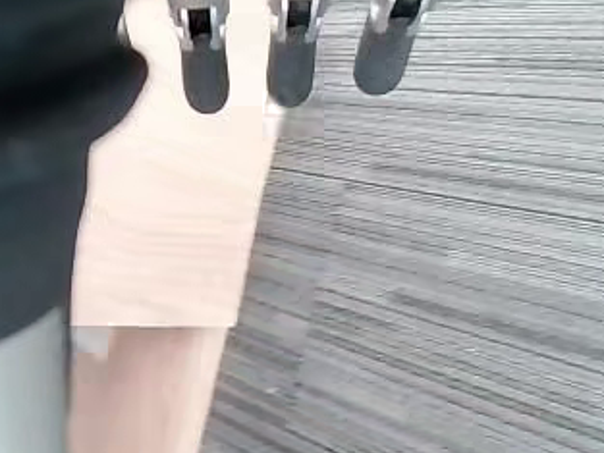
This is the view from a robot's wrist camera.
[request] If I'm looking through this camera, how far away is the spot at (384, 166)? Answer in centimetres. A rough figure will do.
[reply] 73 centimetres.
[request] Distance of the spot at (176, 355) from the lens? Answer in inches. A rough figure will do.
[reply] 29 inches.
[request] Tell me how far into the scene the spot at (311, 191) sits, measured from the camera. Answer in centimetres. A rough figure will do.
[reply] 77 centimetres.
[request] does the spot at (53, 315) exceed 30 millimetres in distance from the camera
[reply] Yes.
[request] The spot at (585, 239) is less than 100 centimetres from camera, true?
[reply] Yes.
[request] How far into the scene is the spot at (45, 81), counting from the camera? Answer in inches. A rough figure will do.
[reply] 2 inches.
